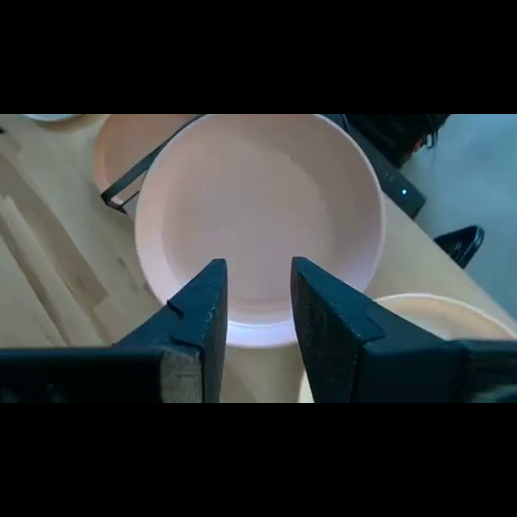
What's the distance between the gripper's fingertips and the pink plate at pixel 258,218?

0.192 m.

